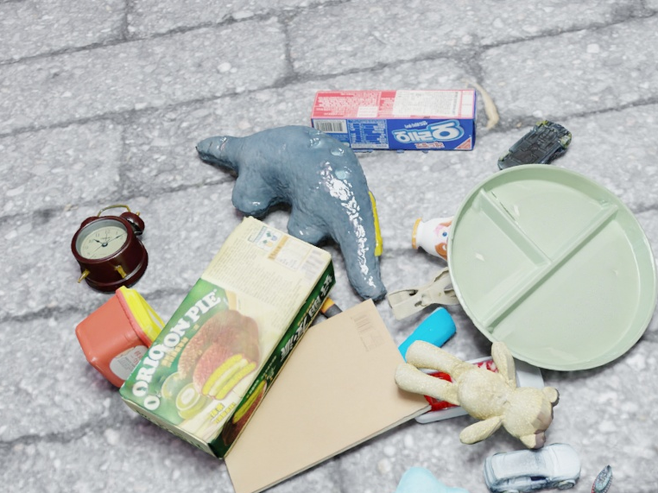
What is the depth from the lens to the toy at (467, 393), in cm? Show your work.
Edges: (416, 341), (539, 448)
Actual size parallel to the image plane ≈ 15.7 cm
Apparent size = √((539 − 416)² + (448 − 341)²) = 163 px
Focal length ≈ 790 px
Depth = focal length × actual size ÷ apparent size = 790 × 15.7 ÷ 163 = 76.1 cm
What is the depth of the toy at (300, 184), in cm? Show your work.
Edges: (196, 149), (381, 280)
Actual size parallel to the image plane ≈ 27.4 cm
Apparent size = √((381 − 196)² + (280 − 149)²) = 227 px
Depth = focal length × actual size ÷ apparent size = 790 × 27.4 ÷ 227 = 95.4 cm
